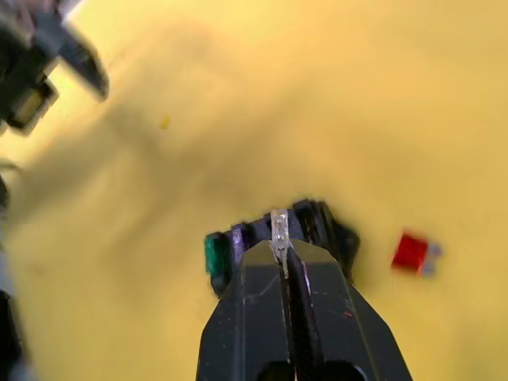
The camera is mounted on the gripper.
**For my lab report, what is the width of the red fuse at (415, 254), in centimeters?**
1.5cm

